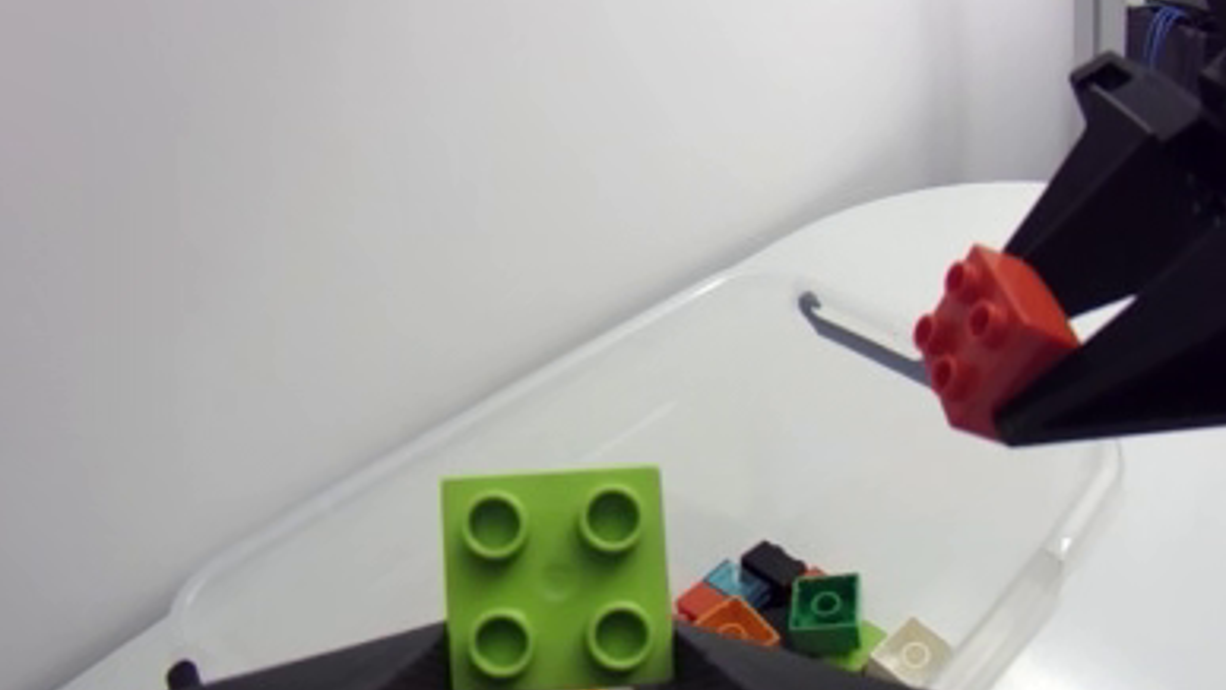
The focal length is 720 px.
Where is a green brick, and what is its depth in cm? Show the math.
Position in the image: (562, 577)
Endpoints: (446, 588), (667, 573)
Size in the image = √((667 - 446)² + (588 - 573)²) = 222 px
Actual size ≈ 3.0 cm
Depth = focal length · actual size / size in the image = 720 · 3.0 / 222 = 9.7 cm
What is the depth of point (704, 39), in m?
0.552
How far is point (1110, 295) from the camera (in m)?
0.145
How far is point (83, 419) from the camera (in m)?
0.390
